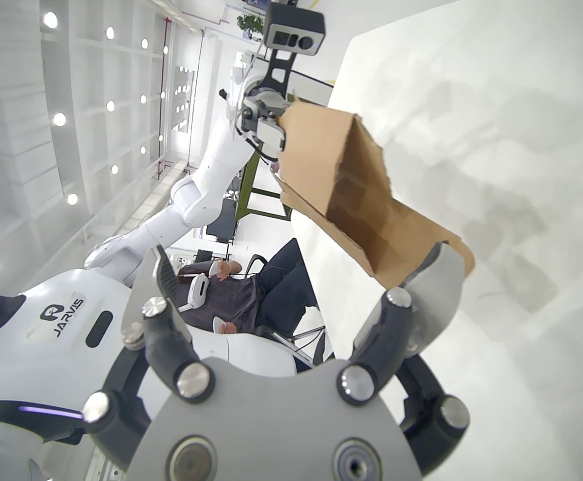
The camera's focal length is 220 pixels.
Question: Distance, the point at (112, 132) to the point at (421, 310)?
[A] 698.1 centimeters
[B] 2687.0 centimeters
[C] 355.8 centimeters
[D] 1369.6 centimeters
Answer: A

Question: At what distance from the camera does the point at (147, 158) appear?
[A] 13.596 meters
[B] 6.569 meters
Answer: B

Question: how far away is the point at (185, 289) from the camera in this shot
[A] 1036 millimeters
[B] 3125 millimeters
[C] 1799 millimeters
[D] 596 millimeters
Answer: A

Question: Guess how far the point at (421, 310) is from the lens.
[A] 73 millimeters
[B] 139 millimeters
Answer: A

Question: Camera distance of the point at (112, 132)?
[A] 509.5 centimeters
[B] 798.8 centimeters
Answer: A

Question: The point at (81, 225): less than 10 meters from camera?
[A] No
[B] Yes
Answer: B

